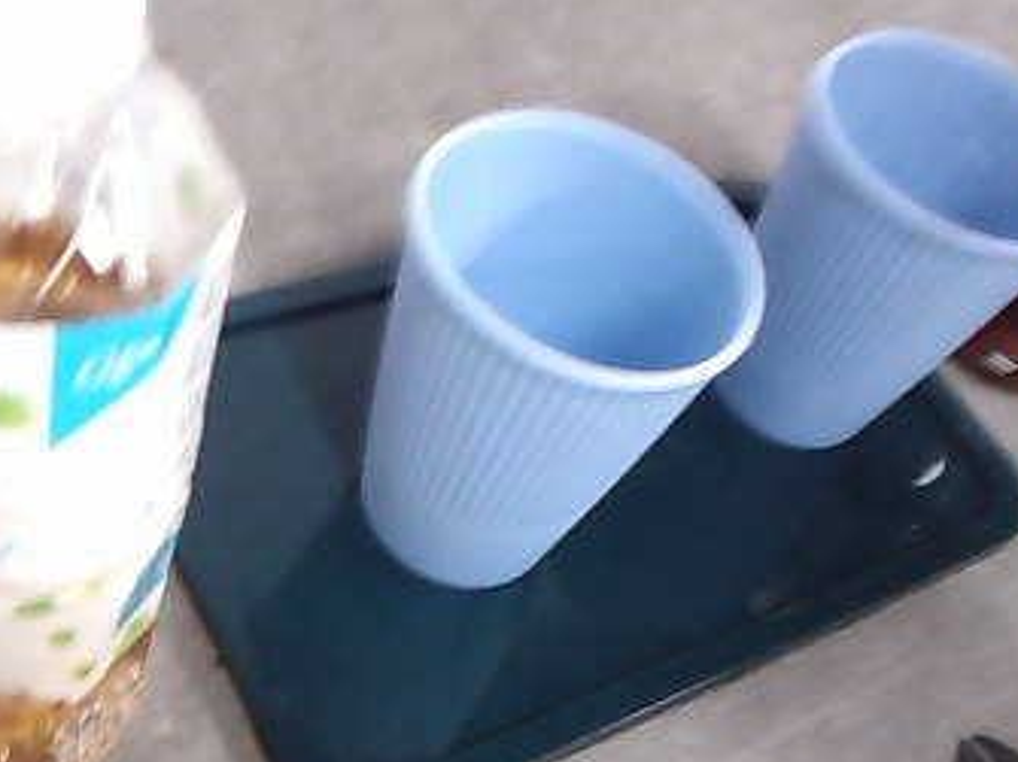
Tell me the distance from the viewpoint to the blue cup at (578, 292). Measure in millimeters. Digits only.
364
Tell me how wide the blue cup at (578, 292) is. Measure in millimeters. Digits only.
76
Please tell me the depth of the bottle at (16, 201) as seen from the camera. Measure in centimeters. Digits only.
18.1
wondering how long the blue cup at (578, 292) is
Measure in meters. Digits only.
0.115
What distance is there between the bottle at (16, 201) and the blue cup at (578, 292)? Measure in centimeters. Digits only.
20.5
